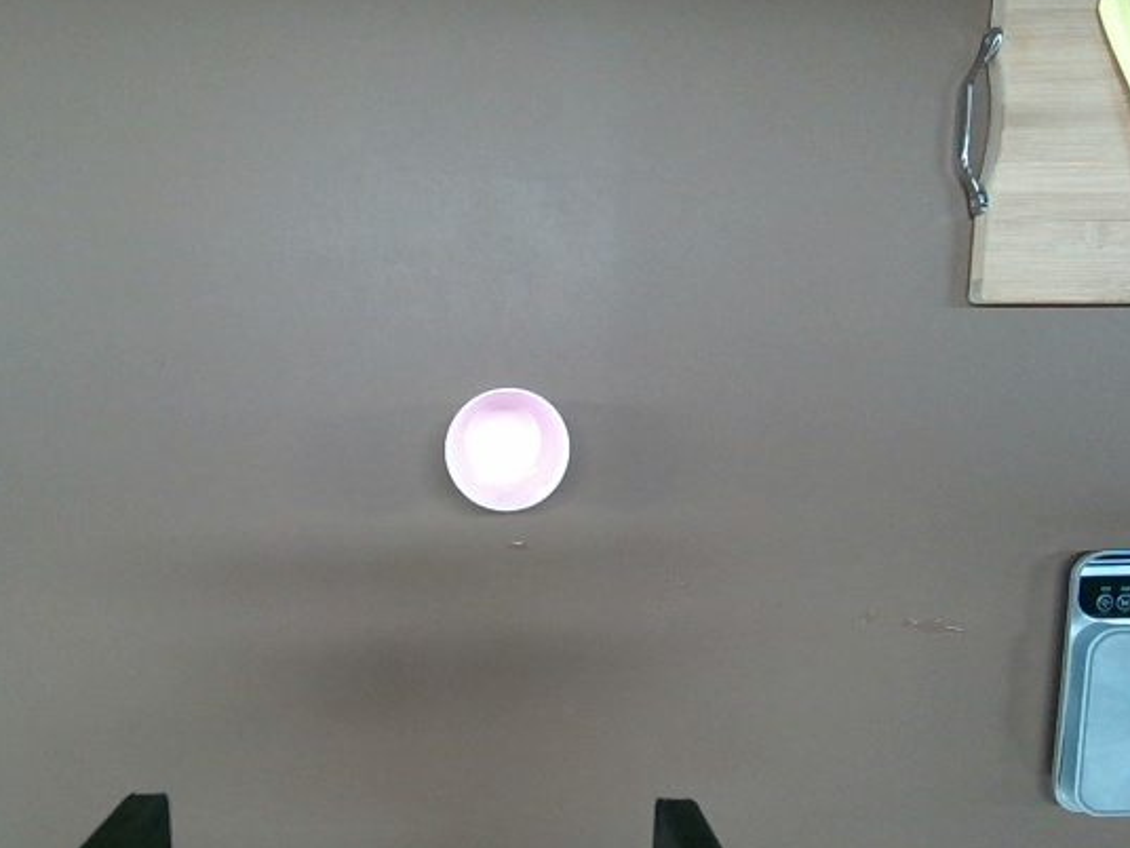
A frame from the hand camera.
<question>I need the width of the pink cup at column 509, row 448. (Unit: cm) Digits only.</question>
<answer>8.6</answer>
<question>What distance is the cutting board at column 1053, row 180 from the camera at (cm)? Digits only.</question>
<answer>54.9</answer>
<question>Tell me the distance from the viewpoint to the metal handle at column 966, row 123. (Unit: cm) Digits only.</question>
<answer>54.8</answer>
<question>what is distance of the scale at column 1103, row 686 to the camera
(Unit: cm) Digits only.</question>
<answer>58.3</answer>
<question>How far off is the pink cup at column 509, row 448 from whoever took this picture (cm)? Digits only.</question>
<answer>57.7</answer>
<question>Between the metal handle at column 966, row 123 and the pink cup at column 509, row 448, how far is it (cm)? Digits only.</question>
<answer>37.9</answer>
